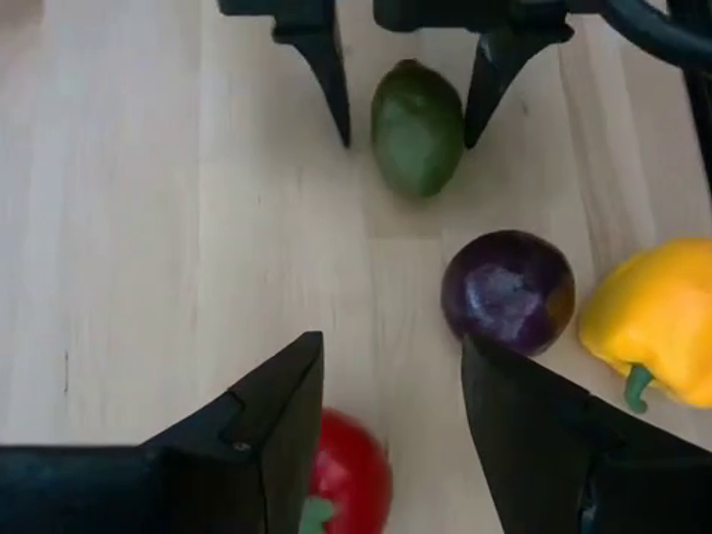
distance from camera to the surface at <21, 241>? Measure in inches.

9.8 inches

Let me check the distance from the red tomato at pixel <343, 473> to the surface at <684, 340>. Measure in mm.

163 millimetres

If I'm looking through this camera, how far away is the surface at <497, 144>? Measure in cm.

29.9 centimetres

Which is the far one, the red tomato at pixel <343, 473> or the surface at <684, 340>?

The surface at <684, 340>

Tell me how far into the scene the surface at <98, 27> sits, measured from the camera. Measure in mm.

286 millimetres

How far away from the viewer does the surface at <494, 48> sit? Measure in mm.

231 millimetres

